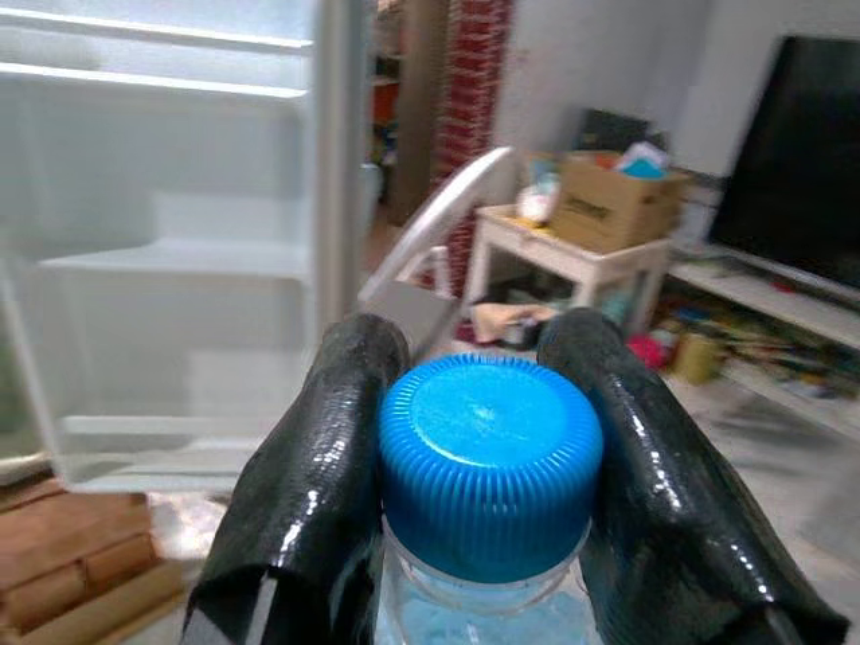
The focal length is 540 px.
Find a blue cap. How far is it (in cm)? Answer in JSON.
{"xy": [491, 442], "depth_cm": 6.5}
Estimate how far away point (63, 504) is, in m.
0.828
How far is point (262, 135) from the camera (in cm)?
59.9
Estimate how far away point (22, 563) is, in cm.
75.8
